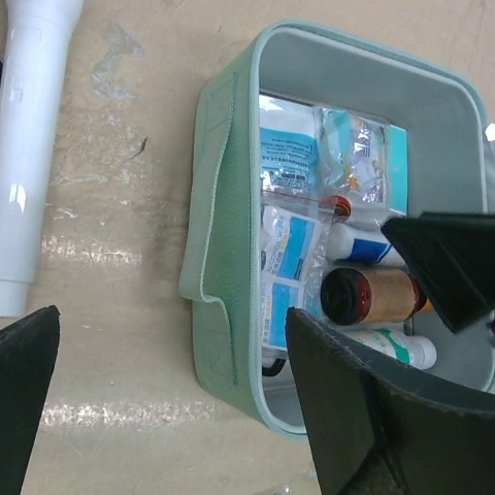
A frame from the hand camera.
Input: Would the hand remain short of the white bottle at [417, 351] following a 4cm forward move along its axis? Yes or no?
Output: Yes.
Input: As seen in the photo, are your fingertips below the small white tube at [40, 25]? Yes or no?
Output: Yes.
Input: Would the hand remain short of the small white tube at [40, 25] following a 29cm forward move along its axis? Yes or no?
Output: No.
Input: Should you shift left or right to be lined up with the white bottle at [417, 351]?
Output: Right, judging by the image.
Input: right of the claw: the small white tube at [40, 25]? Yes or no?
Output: No.
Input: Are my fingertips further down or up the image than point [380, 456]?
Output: The fingertips are further up in the image.
